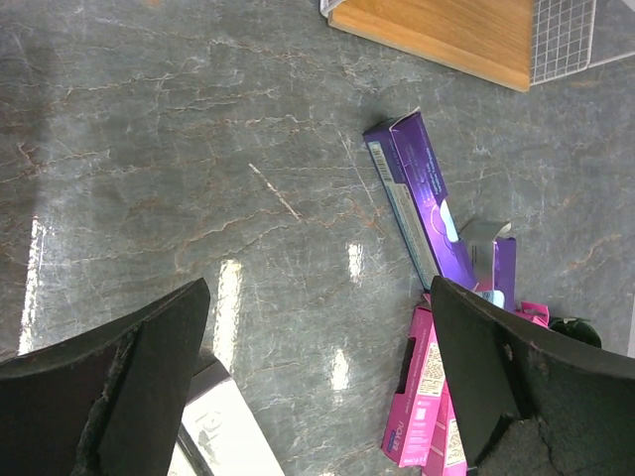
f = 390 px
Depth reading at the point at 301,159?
34.4 centimetres
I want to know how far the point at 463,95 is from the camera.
44.2 centimetres
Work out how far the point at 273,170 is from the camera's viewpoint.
33.1 centimetres
